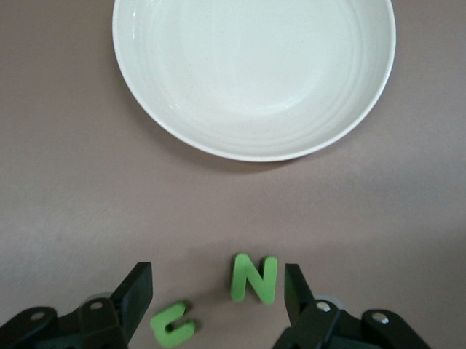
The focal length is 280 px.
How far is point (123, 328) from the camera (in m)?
0.116
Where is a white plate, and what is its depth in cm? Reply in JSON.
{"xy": [182, 138], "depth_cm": 18.1}
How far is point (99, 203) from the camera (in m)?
0.199
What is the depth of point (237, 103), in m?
0.210
